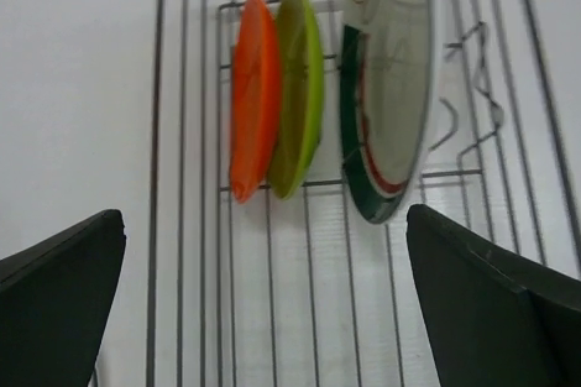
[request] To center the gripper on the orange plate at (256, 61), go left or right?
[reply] Left.
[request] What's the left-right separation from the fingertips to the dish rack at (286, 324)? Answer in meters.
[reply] 0.009 meters right, roughly.
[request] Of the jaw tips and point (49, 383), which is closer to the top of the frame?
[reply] The jaw tips are nearer the top of the frame than point (49, 383).
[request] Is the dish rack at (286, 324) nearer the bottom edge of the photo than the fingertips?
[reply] Yes.
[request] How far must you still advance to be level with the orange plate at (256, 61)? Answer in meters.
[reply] 0.168 meters or so.
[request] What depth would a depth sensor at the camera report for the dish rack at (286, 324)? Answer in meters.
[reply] The camera is 0.381 meters from the dish rack at (286, 324).
